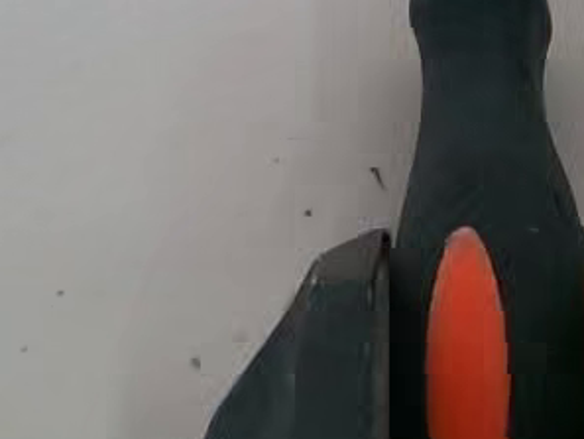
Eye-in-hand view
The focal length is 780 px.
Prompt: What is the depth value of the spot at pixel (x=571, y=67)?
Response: around 4.1 inches

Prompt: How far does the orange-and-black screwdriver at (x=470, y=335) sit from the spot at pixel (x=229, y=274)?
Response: around 1.6 inches

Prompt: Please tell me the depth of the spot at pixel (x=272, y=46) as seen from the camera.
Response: around 4.5 inches

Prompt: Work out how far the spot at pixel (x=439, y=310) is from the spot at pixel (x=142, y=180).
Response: around 2.0 inches

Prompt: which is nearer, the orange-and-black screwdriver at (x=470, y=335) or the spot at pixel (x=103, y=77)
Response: the orange-and-black screwdriver at (x=470, y=335)

